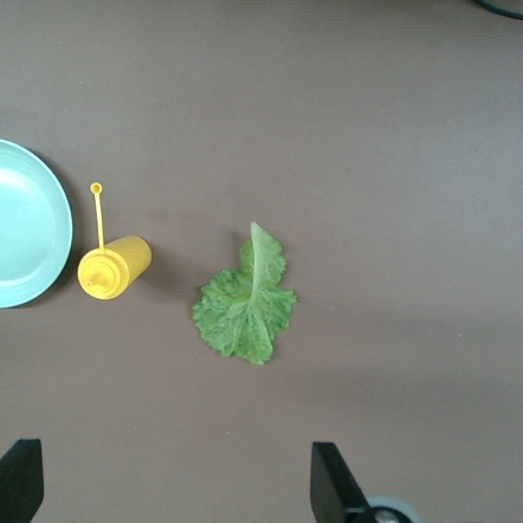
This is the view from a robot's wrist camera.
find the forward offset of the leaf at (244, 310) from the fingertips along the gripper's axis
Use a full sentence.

The leaf at (244, 310) lies ahead of the gripper tips, along the gripper axis, by 0.384 m.

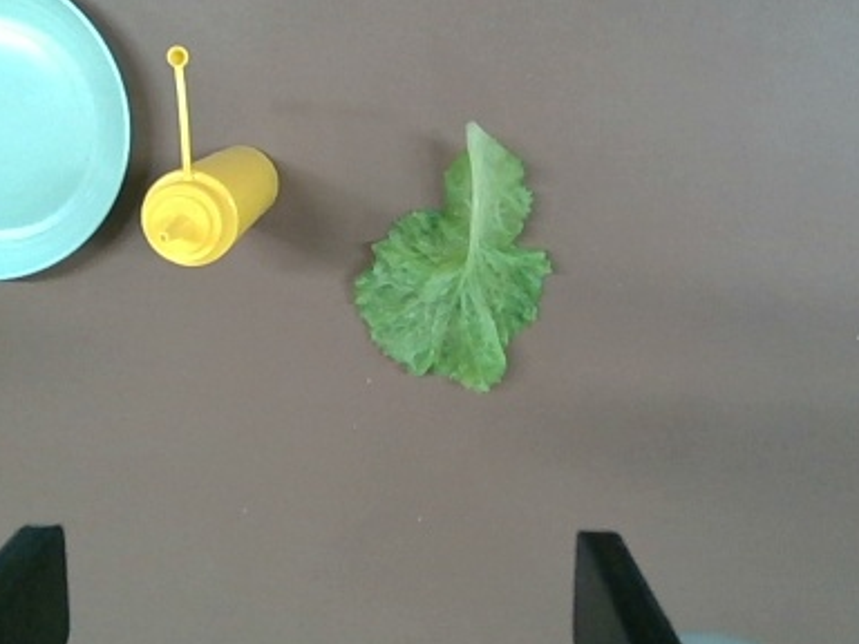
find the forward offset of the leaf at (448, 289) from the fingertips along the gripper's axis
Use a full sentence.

The leaf at (448, 289) lies ahead of the gripper tips, along the gripper axis, by 0.385 m.

